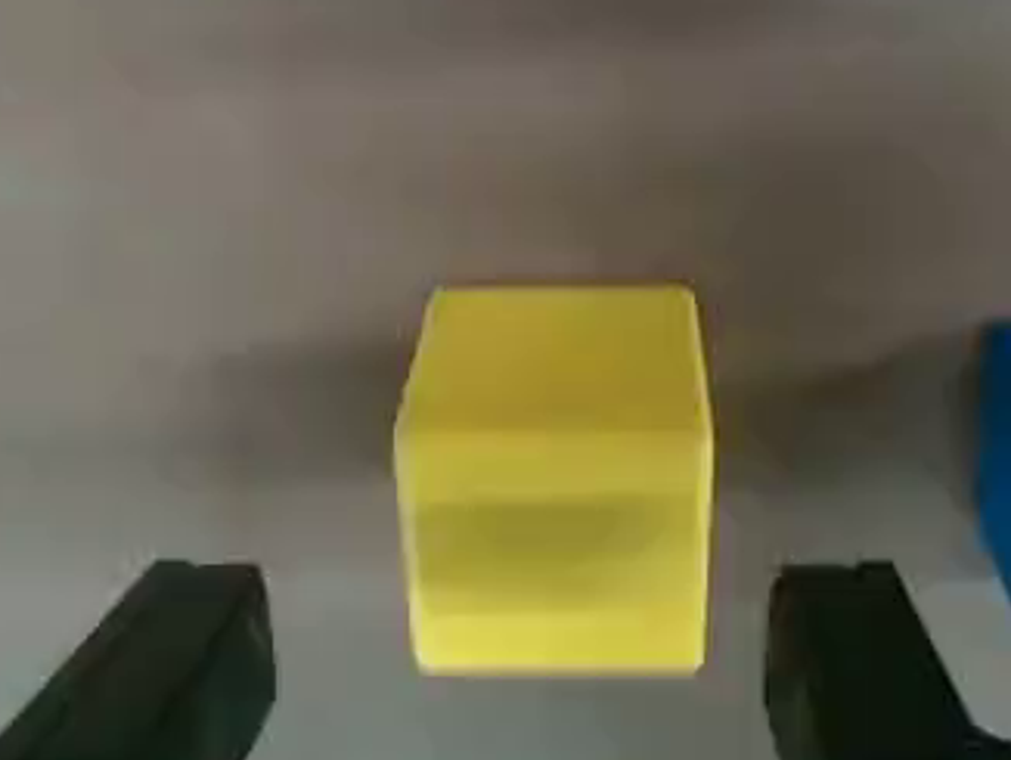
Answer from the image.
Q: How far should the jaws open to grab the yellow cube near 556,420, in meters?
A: 0.047 meters
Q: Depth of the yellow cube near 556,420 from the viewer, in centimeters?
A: 18.3 centimeters
